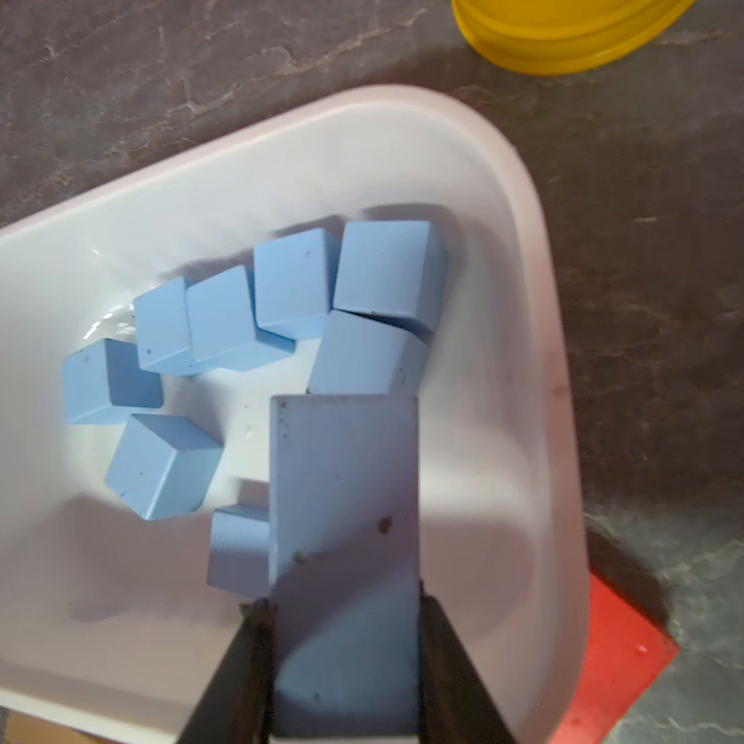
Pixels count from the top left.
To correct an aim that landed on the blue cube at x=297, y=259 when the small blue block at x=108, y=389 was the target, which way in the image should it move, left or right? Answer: left
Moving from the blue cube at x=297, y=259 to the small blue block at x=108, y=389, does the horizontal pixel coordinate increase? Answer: no
